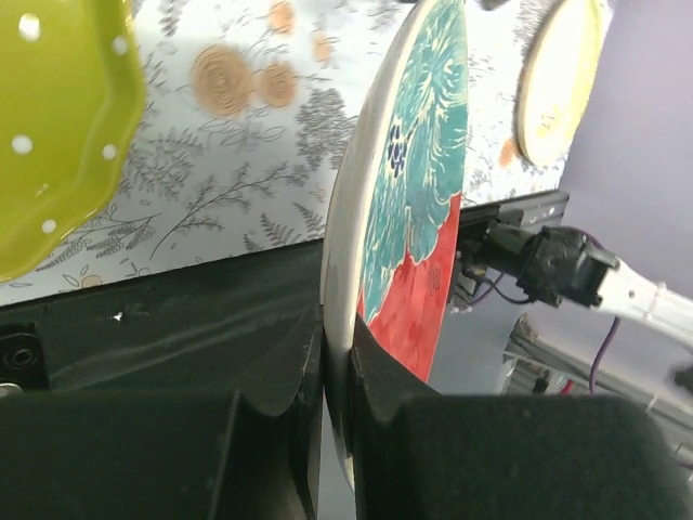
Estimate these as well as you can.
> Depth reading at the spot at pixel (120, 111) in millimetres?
203 mm
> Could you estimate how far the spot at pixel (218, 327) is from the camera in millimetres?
315 mm
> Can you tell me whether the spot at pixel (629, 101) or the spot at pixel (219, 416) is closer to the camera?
The spot at pixel (219, 416)
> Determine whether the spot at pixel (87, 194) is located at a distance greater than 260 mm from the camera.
No
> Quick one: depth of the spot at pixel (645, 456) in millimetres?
30 mm
